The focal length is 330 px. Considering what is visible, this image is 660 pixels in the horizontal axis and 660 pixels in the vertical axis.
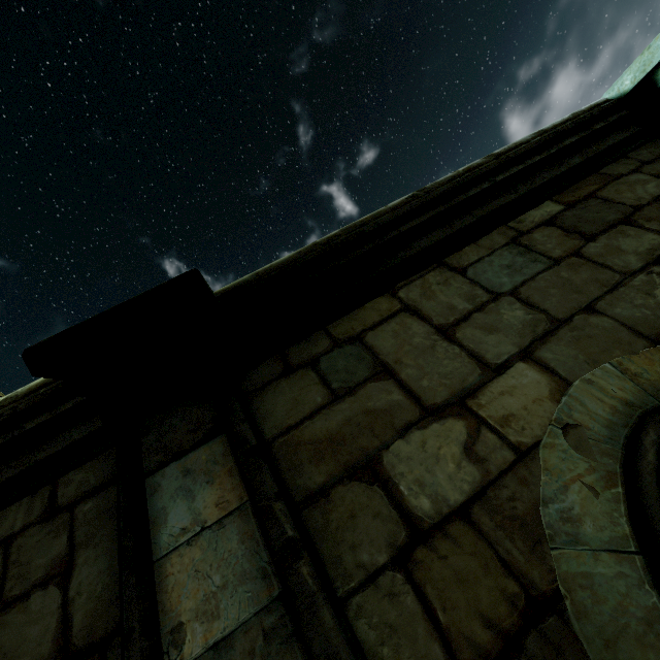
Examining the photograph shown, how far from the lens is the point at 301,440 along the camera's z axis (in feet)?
4.42

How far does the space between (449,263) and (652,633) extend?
1596 mm

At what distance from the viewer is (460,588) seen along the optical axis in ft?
3.04

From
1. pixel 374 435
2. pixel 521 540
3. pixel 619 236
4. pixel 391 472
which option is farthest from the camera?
pixel 619 236

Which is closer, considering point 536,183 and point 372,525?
point 372,525

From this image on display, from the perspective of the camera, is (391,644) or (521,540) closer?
(391,644)

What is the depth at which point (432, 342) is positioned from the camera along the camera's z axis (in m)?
1.55

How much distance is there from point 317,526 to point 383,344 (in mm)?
827

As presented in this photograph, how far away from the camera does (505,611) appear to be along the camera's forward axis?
2.87 feet

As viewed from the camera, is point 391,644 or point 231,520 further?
point 231,520

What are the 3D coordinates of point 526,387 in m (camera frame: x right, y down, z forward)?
(0.77, 0.23, 1.30)

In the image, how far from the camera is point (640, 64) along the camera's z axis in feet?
7.23

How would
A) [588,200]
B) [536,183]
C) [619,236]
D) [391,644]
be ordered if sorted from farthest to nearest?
[536,183] → [588,200] → [619,236] → [391,644]

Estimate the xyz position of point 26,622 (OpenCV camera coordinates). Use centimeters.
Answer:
(-102, 98, 111)

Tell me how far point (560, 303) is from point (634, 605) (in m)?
1.13

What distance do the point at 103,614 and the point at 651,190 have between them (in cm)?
333

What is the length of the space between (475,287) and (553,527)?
1.12 m

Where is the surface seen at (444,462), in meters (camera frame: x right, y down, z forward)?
(0.41, 0.47, 1.17)

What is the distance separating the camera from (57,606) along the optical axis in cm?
112

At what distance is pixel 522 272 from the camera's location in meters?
1.74

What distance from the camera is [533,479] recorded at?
1.07 m

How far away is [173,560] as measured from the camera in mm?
1007

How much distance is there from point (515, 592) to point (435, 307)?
1.15 meters
